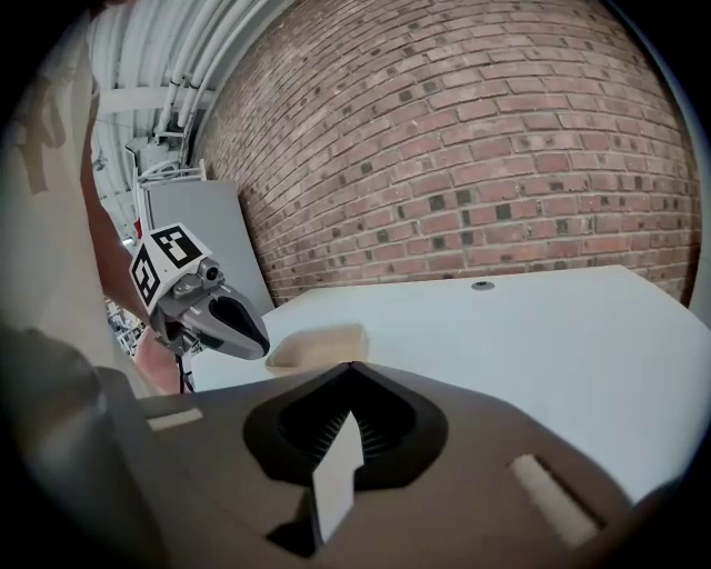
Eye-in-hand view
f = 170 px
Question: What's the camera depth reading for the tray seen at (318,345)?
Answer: 31.6 centimeters

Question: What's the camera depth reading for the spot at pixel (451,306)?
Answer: 33.2 centimeters

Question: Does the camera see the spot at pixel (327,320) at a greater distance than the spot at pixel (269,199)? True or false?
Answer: False

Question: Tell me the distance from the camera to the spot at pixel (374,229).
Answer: 55.0 centimeters

